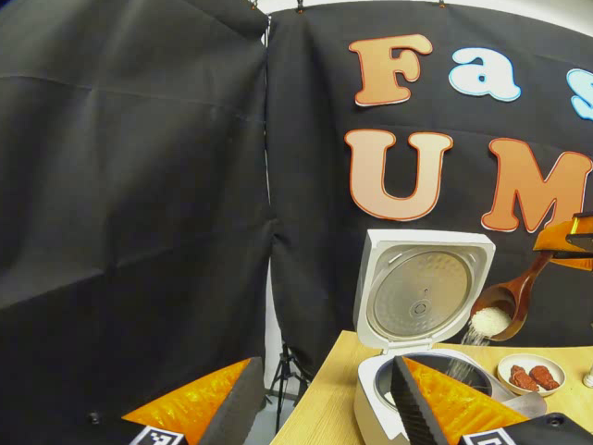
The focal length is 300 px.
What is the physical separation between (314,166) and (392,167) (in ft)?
0.848

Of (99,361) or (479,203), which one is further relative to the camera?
(479,203)

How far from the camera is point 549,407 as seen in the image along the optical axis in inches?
12.50

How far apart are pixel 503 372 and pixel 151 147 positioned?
3.283ft

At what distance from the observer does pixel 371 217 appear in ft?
2.864

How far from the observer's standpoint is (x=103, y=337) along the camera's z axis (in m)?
0.452

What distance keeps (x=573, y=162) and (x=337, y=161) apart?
2.528ft

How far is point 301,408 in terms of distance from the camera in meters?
0.476

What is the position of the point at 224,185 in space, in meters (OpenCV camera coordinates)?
(-0.202, -0.118, 0.801)

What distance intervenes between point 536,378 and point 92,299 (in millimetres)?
980

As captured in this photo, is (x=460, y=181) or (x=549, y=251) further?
(x=460, y=181)

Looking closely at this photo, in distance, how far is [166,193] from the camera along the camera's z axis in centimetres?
62.0

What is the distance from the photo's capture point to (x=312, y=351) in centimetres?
104.0

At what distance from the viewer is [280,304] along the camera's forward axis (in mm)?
1041

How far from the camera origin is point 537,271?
26.5 centimetres

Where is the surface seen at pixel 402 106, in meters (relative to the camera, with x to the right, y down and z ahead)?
(0.315, -0.412, 0.807)

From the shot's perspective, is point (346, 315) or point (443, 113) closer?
point (443, 113)

